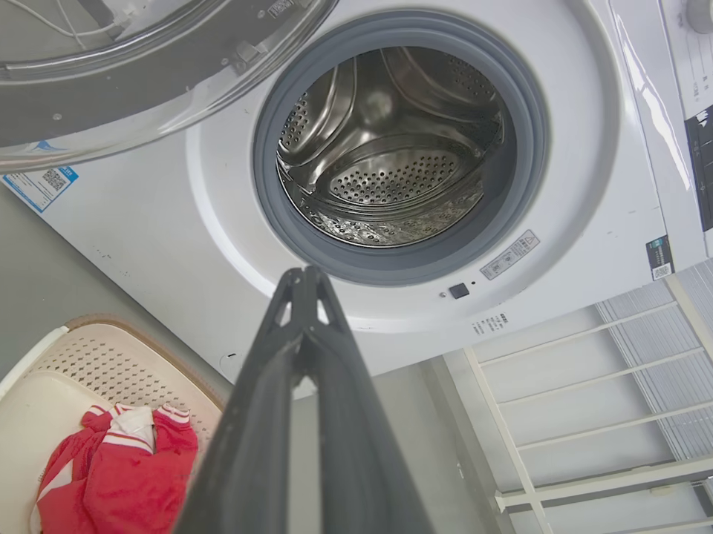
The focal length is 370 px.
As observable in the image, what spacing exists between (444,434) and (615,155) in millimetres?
1638

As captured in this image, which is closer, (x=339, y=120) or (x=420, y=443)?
(x=339, y=120)

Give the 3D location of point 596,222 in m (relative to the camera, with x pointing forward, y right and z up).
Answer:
(0.469, 0.287, 0.054)

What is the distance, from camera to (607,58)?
371 millimetres

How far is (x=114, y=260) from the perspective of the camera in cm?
52.3

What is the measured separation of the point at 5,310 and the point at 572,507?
2.205 metres

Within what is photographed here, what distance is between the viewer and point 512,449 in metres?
1.900

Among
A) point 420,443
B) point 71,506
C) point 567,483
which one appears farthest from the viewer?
point 567,483

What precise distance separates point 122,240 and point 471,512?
5.933ft

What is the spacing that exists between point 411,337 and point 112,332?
1.383ft

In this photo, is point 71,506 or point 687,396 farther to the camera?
point 687,396

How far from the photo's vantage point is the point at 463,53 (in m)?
0.380

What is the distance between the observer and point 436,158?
0.802 metres

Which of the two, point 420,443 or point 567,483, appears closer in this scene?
point 420,443

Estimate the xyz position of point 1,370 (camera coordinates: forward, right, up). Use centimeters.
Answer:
(39.1, -43.6, -13.0)

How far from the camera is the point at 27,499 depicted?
14.22 inches

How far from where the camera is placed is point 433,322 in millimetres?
580

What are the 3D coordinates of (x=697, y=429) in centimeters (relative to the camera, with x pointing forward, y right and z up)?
(157.3, 136.5, -65.4)

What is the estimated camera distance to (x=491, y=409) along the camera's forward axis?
1.996m

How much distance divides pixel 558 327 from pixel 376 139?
1543 mm

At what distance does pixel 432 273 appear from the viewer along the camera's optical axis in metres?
0.543

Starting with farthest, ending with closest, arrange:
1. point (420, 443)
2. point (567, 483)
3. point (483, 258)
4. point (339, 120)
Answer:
point (567, 483) > point (420, 443) > point (339, 120) > point (483, 258)

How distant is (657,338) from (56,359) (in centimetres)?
212.0
